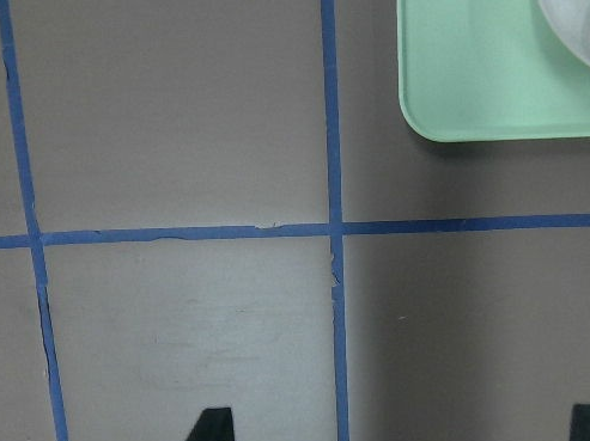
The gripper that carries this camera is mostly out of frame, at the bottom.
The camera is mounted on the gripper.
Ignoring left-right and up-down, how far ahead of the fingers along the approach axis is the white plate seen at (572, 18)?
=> Around 296 mm
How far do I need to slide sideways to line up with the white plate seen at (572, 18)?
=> Right: 137 mm
